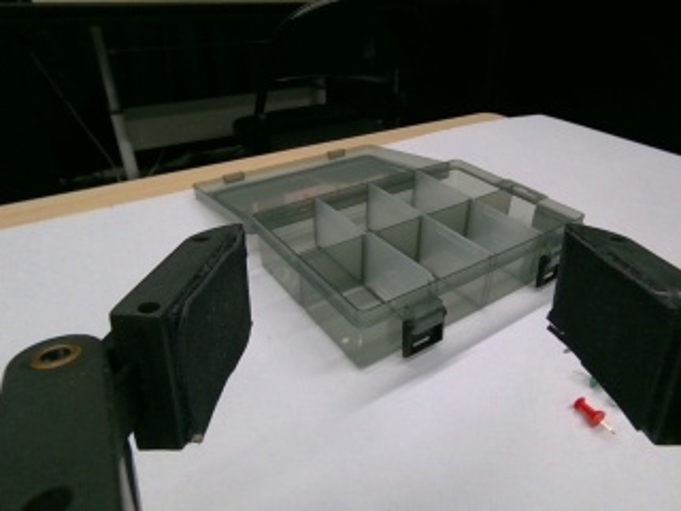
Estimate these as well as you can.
Q: the depth at the red pin at 590,411?
A: around 21.9 cm
Q: Give me the range from the camera to the spot at 526,373.
A: around 24.7 cm
Q: distance camera the spot at 592,331
A: around 9.1 cm
Q: Does the spot at 13,288 appear deeper in the image than the spot at 613,318? Return a boolean.
A: true
